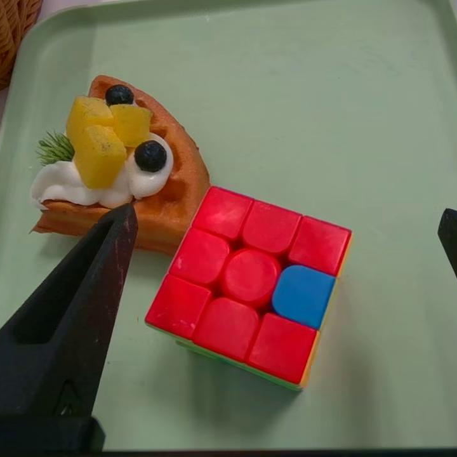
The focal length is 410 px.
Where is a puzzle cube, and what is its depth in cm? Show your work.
Location: (251, 286)
Edges: (222, 359), (277, 206)
Span in pixels = √((277 − 222)² + (359 − 206)²) = 163 px
True span ≈ 5.5 cm
Distance = focal length × true span ÷ span in pixels = 410 × 5.5 ÷ 163 = 13.8 cm
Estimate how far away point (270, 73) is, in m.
0.249
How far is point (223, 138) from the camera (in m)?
0.234
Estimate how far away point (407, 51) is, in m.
0.246
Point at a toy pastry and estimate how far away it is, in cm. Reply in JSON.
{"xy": [120, 165], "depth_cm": 17.0}
